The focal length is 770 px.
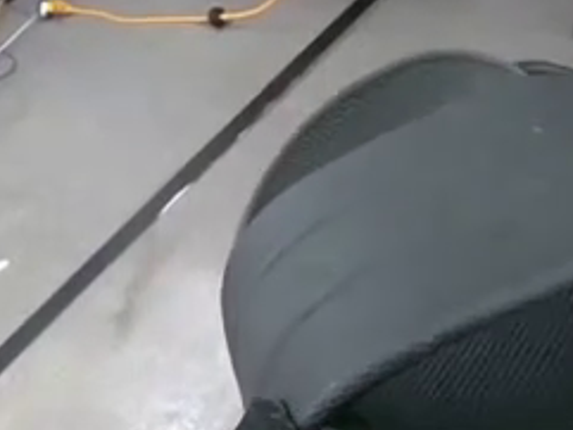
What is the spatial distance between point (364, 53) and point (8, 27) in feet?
5.192

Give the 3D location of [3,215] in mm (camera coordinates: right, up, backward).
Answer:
(-822, 0, -2187)

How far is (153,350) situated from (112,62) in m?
1.294

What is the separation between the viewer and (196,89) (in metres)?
2.368

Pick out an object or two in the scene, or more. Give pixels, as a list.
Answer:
- broad strap (533, 176)

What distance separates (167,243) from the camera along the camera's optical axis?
6.261 ft

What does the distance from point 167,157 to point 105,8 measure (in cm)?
105.4

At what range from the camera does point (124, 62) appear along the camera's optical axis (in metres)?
2.612

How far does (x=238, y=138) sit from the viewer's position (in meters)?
2.131

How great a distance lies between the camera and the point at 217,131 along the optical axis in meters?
2.173

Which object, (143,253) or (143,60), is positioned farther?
(143,60)

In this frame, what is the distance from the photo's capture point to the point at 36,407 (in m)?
1.641

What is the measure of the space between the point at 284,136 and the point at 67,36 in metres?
1.200

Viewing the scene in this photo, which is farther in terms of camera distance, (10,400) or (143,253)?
(143,253)

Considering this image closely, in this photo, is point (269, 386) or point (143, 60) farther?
point (143, 60)

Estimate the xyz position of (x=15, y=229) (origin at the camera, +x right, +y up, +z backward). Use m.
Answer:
(-0.766, -0.040, -2.126)

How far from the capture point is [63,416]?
1.601m

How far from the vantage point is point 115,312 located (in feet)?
5.861
